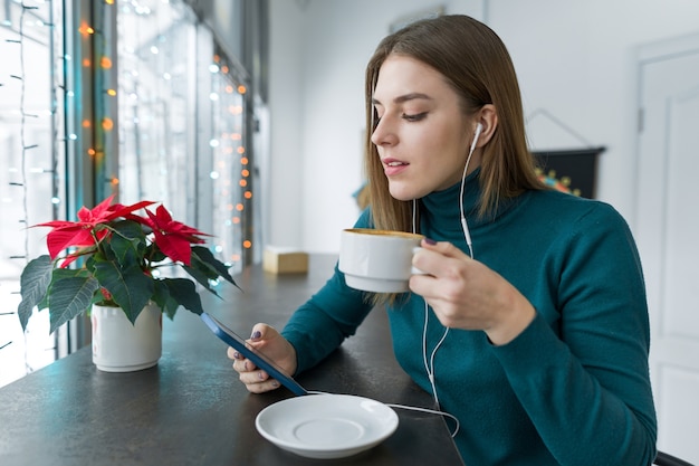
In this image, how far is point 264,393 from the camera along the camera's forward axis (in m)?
0.79

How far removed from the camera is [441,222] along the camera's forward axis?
1.00 meters

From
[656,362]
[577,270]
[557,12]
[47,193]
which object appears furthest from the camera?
[557,12]

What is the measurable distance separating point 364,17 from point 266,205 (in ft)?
6.52

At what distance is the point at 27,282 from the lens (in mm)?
785

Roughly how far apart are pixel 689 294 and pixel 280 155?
143 inches

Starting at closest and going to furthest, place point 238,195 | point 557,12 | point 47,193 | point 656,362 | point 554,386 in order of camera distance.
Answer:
point 554,386
point 47,193
point 656,362
point 557,12
point 238,195

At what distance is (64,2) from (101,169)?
0.45 m

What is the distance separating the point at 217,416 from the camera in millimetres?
696

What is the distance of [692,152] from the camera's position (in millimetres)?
2629

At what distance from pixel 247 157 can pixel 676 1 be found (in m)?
2.94

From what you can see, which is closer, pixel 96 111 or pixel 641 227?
pixel 96 111

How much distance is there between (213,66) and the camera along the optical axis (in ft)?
9.80

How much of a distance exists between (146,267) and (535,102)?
10.2 feet

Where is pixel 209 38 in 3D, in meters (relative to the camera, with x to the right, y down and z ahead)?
(-0.79, -1.09, 2.88)

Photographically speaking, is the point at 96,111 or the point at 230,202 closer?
the point at 96,111

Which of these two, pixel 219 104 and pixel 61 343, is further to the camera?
pixel 219 104

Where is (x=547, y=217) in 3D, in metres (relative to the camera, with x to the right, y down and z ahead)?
(0.34, -0.03, 0.88)

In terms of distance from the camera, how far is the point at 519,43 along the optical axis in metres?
3.50

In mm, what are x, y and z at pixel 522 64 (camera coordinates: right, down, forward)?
(1166, -1140, 3465)

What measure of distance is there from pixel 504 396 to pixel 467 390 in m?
0.06

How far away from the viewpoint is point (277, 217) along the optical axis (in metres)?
5.02

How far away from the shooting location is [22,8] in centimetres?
118
